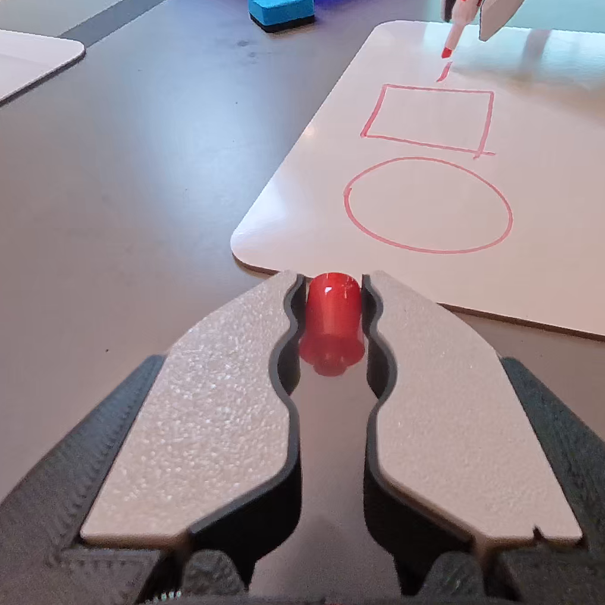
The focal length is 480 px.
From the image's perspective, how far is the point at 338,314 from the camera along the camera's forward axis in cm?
12.9

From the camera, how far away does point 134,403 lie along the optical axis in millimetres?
86

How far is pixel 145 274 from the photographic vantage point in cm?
24.5

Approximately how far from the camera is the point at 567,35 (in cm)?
38.1

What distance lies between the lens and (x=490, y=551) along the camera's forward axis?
0.061m

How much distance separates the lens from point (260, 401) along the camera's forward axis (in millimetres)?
85

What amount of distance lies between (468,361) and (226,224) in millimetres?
195

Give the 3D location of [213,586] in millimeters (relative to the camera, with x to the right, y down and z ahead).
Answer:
(-10, 34, 58)

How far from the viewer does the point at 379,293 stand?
0.115 meters

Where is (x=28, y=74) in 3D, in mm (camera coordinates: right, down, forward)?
(-221, -185, 411)

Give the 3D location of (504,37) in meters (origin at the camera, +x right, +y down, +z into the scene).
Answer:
(0.168, -0.218, 0.389)

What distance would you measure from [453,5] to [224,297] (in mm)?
285

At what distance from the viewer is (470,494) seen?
0.220 feet

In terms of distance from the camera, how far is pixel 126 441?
78 millimetres
